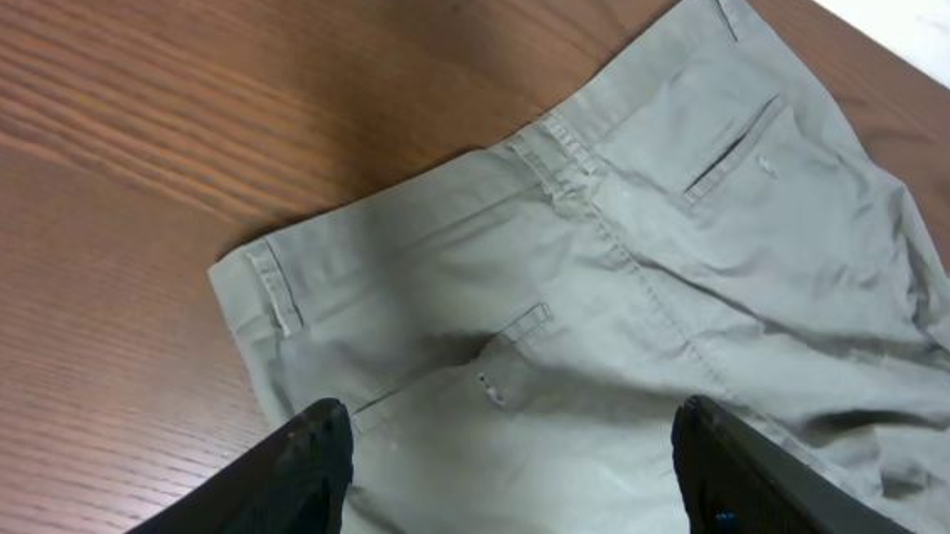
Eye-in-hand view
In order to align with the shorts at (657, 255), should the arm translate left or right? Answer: right
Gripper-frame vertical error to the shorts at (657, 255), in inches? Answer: down 4.3 in
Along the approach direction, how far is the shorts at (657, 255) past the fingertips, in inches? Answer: about 10.4 in
